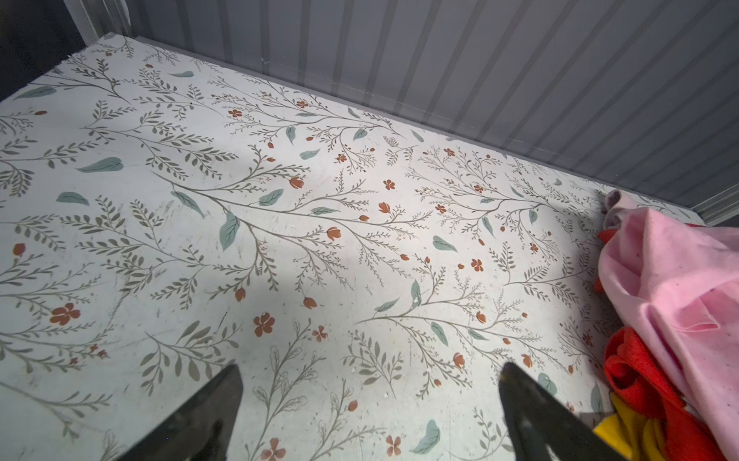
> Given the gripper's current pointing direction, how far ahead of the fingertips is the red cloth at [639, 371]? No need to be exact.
Approximately 4 inches.
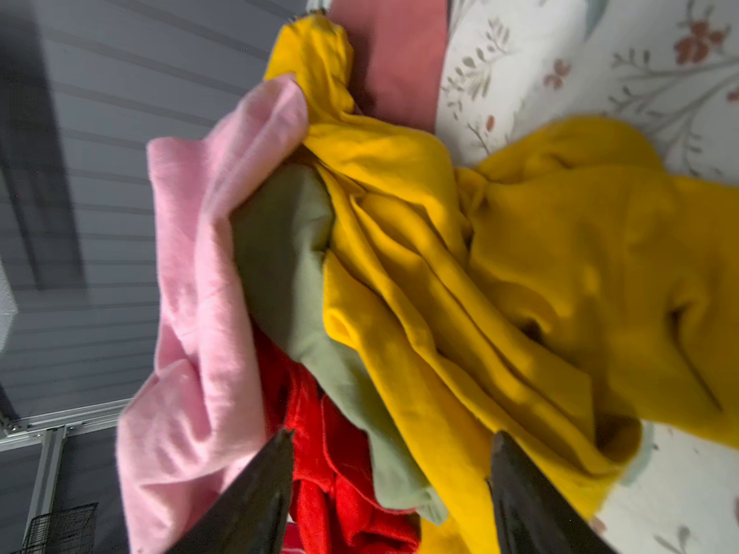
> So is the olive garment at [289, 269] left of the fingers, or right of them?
Left, as far as I can tell.
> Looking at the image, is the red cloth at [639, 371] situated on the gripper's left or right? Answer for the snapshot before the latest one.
From what I can see, right.
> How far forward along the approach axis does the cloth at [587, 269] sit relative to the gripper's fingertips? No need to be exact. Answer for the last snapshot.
Something like 1 inch.
